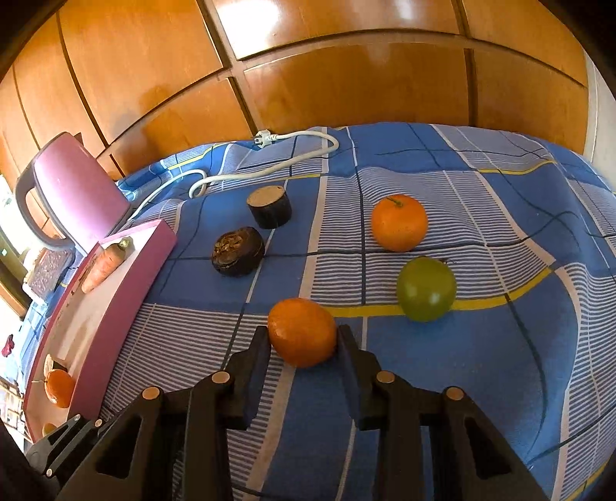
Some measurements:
Input: Suppose the orange @ (302, 329) is to be moved into the green fruit @ (426, 282)'s column of the photo. Is the needed shift toward the right? Return JSON.
Output: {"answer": "yes"}
Input: Sweeping the orange @ (302, 329) away from the green fruit @ (426, 282) means moving it which way in the image, left or right? Return JSON.
Output: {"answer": "left"}
